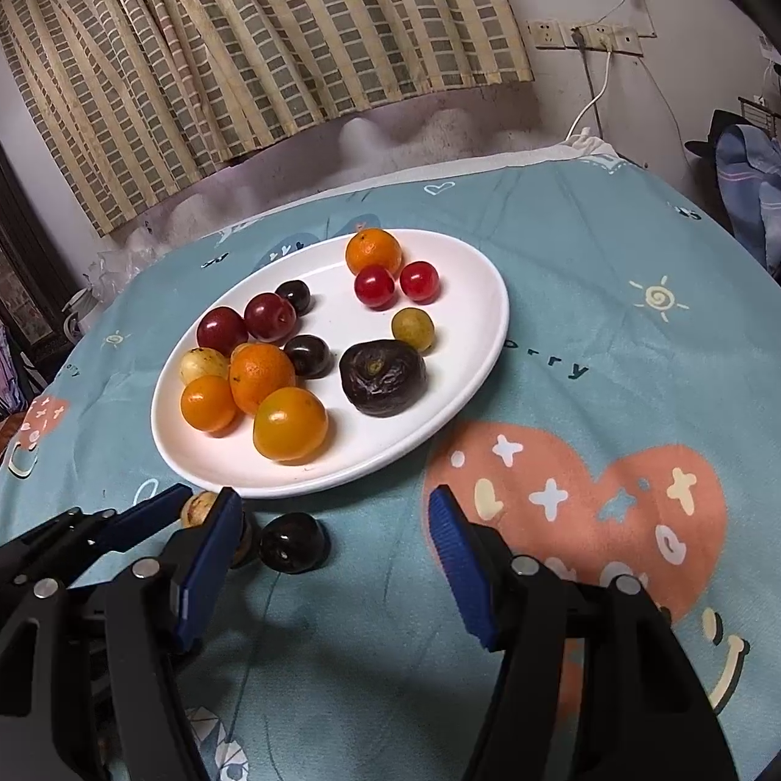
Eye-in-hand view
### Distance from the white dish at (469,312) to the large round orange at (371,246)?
Roughly 0.101 m.

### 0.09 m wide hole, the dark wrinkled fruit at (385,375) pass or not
Yes.

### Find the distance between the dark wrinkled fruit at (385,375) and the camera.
Roughly 0.193 m.

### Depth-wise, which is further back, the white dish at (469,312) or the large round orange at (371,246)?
The large round orange.

